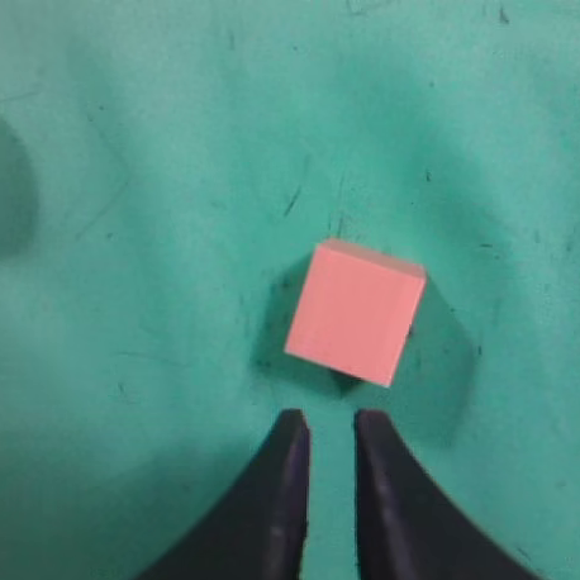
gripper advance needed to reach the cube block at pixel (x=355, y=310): 4.5 cm
